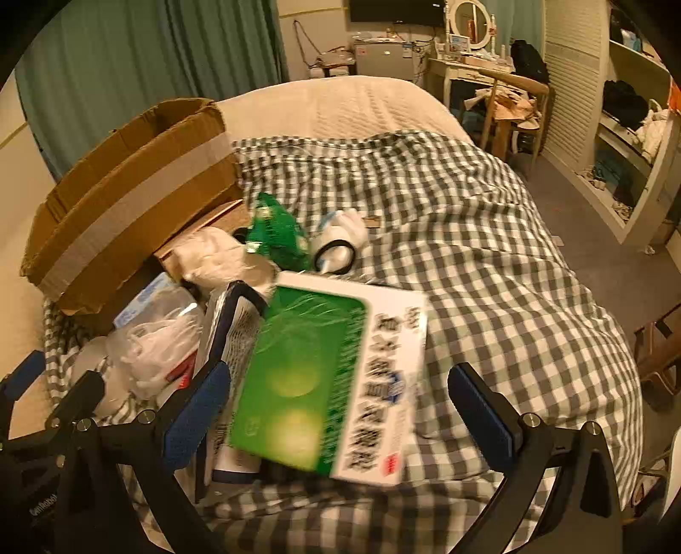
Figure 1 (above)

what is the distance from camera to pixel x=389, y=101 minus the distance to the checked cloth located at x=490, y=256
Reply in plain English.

Seen from the camera, pixel x=389, y=101 lies further off than the checked cloth located at x=490, y=256 by about 164 millimetres.

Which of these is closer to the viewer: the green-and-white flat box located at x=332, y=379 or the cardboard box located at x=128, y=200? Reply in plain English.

From the camera's viewpoint, the closer of the green-and-white flat box located at x=332, y=379 and the cardboard box located at x=128, y=200 is the green-and-white flat box.

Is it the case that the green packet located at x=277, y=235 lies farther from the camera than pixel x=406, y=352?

yes

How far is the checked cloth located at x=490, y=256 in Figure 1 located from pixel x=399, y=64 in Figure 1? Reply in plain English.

Measured point to point, the checked cloth located at x=490, y=256 in Figure 1 and pixel x=399, y=64 in Figure 1 are 1828 millimetres apart.

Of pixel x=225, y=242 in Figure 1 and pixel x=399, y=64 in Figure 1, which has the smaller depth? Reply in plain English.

Of pixel x=225, y=242 in Figure 1 and pixel x=399, y=64 in Figure 1, nearest the camera position is pixel x=225, y=242 in Figure 1.

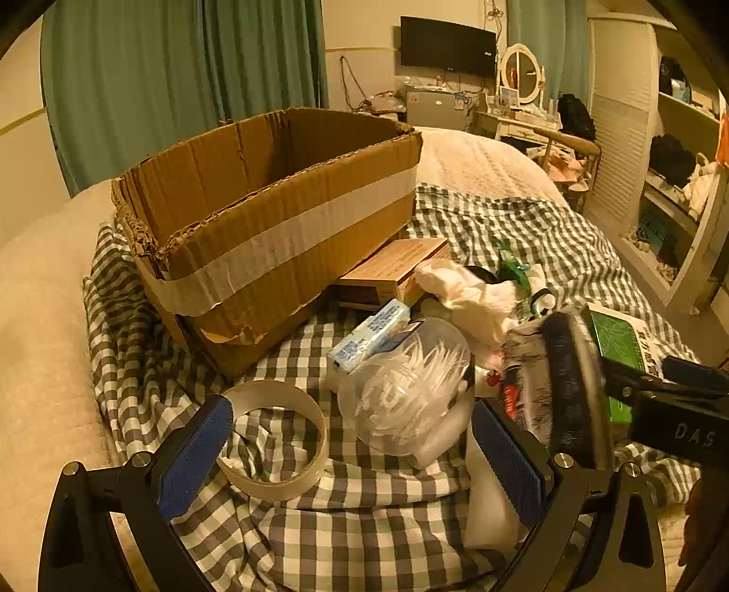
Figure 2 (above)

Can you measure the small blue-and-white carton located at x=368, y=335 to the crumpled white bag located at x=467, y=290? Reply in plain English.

Measured in 3D, the distance from the small blue-and-white carton located at x=368, y=335 to the crumpled white bag located at x=467, y=290 is 87 millimetres.

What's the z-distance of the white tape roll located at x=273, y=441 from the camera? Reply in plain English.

Relative to the camera, the white tape roll located at x=273, y=441 sits at a depth of 178 millimetres.

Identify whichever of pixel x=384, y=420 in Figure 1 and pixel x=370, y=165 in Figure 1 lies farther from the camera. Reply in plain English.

Between pixel x=370, y=165 in Figure 1 and pixel x=384, y=420 in Figure 1, the one that lies farther from the camera is pixel x=370, y=165 in Figure 1.

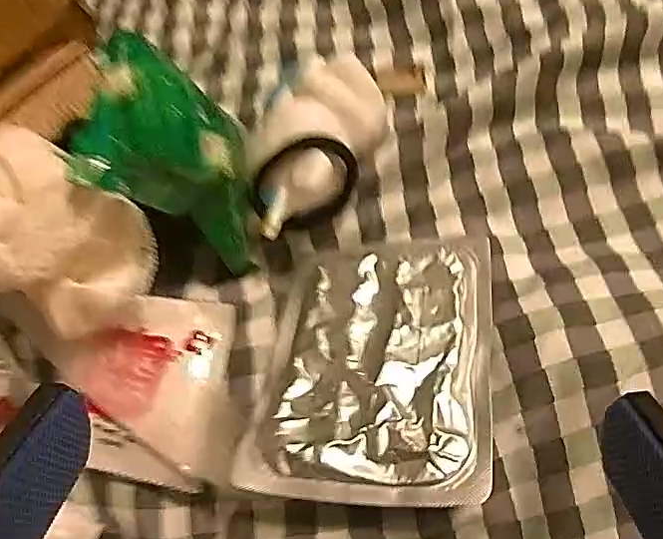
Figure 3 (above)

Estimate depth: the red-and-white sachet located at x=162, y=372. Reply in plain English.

The red-and-white sachet located at x=162, y=372 appears at a camera distance of 186 millimetres.

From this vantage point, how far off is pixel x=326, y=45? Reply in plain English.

The distance from the camera to pixel x=326, y=45 comes out to 282 millimetres.

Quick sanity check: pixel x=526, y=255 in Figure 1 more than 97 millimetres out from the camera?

yes

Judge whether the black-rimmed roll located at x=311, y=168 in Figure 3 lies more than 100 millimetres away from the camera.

yes

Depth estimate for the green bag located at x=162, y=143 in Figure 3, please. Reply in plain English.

The green bag located at x=162, y=143 in Figure 3 has a depth from the camera of 179 millimetres.

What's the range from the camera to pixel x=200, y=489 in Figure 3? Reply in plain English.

Along the camera's viewing axis, pixel x=200, y=489 in Figure 3 is 177 millimetres out.

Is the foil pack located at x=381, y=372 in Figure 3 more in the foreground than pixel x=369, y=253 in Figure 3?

yes

